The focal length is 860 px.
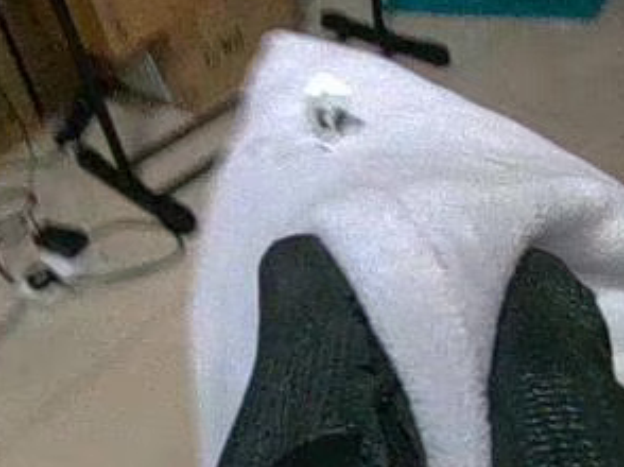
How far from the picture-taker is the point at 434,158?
110 mm

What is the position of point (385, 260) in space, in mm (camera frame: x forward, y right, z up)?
(72, 6, -2)

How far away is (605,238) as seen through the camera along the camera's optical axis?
10.6 cm

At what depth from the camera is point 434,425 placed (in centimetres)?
6.5

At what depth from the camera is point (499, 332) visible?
7.0cm

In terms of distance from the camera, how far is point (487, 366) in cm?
6.8

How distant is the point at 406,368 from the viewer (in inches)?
2.59

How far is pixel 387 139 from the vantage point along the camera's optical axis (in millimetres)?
121

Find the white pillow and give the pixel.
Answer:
(366, 183)

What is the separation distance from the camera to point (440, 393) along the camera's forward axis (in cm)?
6.5

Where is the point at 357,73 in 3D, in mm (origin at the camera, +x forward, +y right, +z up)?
(146, 8, 27)
